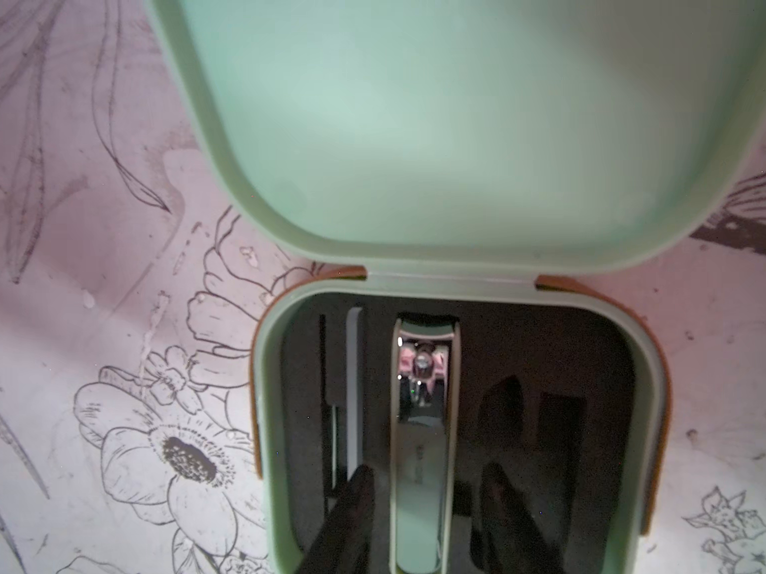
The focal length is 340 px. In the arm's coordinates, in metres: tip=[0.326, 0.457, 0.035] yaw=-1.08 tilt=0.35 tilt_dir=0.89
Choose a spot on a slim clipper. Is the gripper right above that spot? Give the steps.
Slim clipper: at (422, 404)
Spot straight below the gripper: (431, 478)
Gap right in the image ≈ -0.003 m
Gap up in the image ≈ 0.022 m
Image right, in the arm's axes = (cos(yaw), sin(yaw)) = (cos(-1.08), sin(-1.08)) = (0.471, -0.882)
Image up, in the arm's axes = (-sin(yaw), cos(yaw)) = (0.882, 0.471)
Move = gap right × image right + gap up × image up = -0.003 × (0.471, -0.882) + 0.022 × (0.882, 0.471) = (0.018, 0.013) m
New position = tip + move = (0.326, 0.457) + (0.018, 0.013) = (0.344, 0.470) m
Distance to move = √(0.018² + 0.013²) = 0.022 m
Lined up (within 0.02 m)? 0.022 ≥ 0.02, so no
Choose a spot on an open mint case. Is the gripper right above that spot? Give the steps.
Open mint case: at (267, 415)
Spot straight below the gripper: (431, 478)
Gap right in the image ≈ -0.048 m
Gap up in the image ≈ 0.017 m
Image right, in the arm's axes = (cos(yaw), sin(yaw)) = (cos(-1.08), sin(-1.08)) = (0.471, -0.882)
Image up, in the arm's axes = (-sin(yaw), cos(yaw)) = (0.882, 0.471)
Move = gap right × image right + gap up × image up = -0.048 × (0.471, -0.882) + 0.017 × (0.882, 0.471) = (-0.008, 0.050) m
New position = tip + move = (0.326, 0.457) + (-0.008, 0.050) = (0.318, 0.507) m
Distance to move = √((-0.008)² + 0.050²) = 0.051 m
Lined up (within 0.02 m)? 0.051 ≥ 0.02, so no
